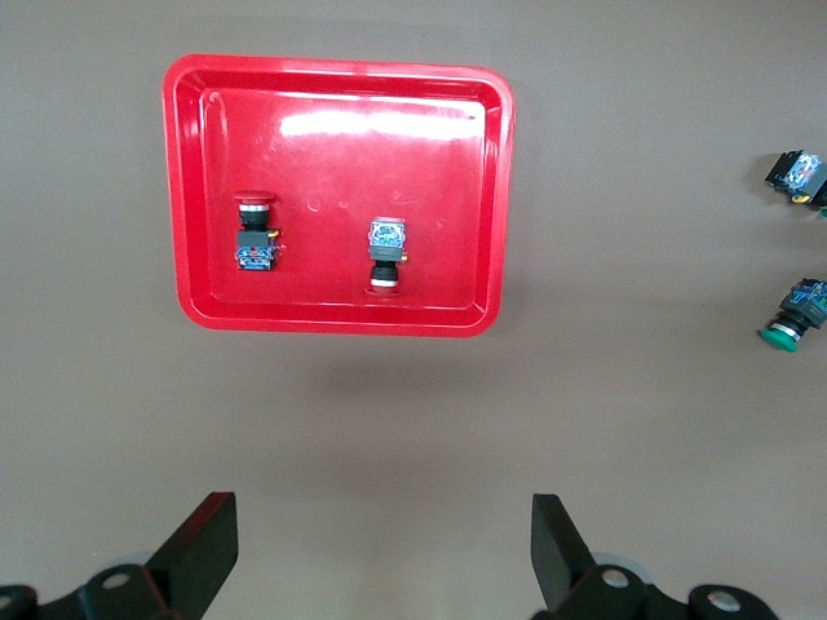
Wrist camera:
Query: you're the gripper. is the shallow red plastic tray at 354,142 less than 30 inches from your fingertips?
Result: Yes
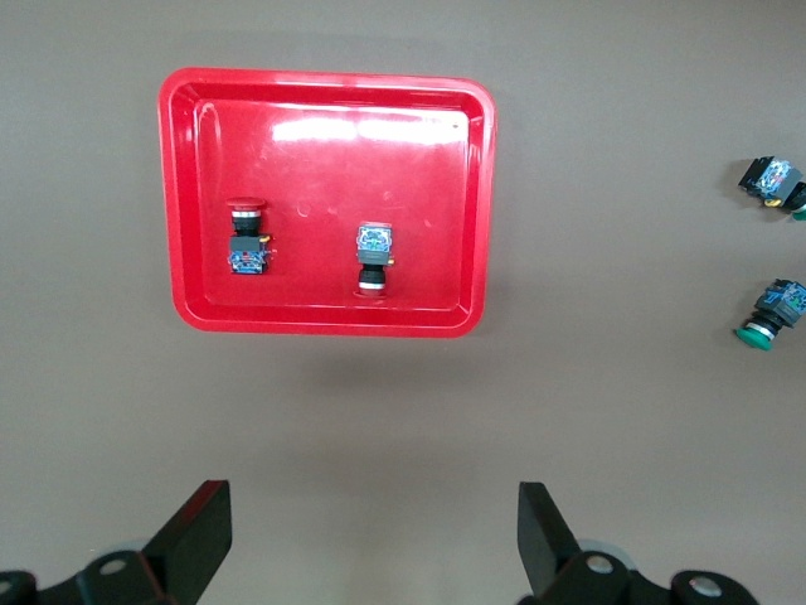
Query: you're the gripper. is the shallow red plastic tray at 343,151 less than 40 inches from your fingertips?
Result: Yes
